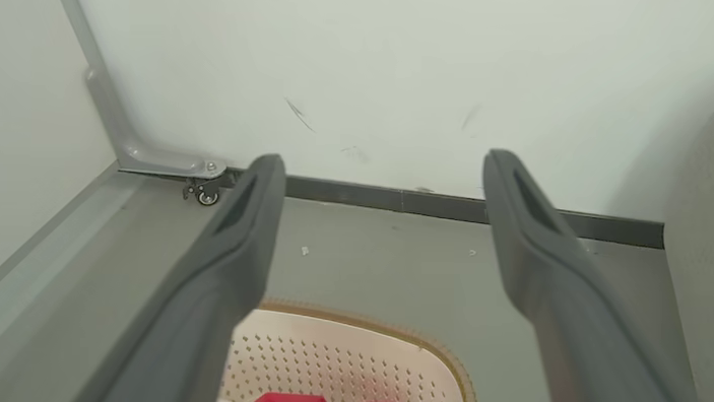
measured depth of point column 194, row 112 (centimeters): 79
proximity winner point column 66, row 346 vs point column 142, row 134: point column 66, row 346
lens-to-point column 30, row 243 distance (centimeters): 76
